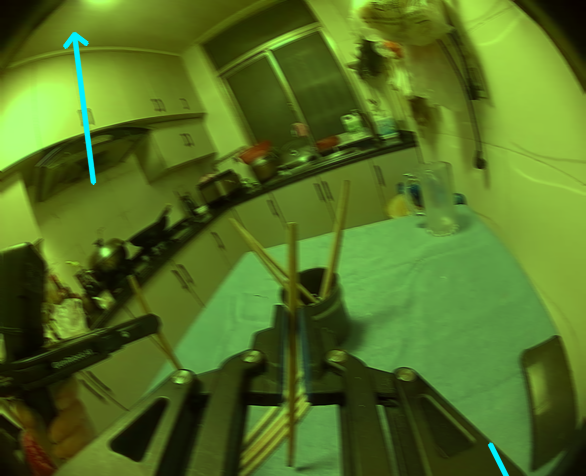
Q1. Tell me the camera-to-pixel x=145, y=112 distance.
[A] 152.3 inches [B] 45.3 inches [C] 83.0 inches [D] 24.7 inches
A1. [B] 45.3 inches

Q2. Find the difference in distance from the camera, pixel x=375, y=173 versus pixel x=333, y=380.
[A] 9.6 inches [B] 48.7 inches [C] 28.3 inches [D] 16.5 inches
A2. [B] 48.7 inches

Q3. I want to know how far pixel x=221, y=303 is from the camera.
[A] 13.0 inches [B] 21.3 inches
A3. [B] 21.3 inches

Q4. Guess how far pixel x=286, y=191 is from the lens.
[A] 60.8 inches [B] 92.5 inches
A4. [A] 60.8 inches

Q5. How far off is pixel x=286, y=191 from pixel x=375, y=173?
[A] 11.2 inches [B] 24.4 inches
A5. [B] 24.4 inches

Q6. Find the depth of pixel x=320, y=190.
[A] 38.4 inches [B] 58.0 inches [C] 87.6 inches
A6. [B] 58.0 inches

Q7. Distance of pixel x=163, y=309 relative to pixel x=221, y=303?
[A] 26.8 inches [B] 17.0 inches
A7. [A] 26.8 inches

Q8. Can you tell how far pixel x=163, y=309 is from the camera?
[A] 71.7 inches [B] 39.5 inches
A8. [B] 39.5 inches

